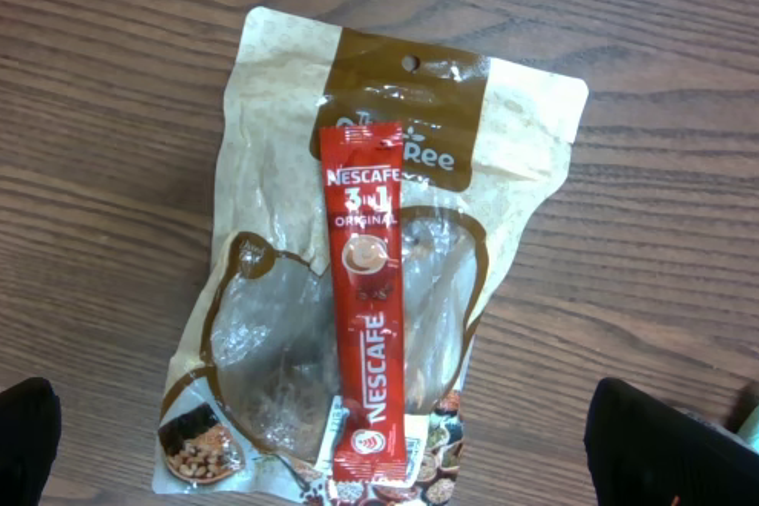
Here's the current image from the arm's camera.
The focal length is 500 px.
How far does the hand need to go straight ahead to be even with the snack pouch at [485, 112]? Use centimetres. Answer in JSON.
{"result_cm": 14.7}
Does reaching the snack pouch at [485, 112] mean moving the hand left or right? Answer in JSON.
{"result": "right"}
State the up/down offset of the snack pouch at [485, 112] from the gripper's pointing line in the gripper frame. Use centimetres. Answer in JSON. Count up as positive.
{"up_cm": 2.3}
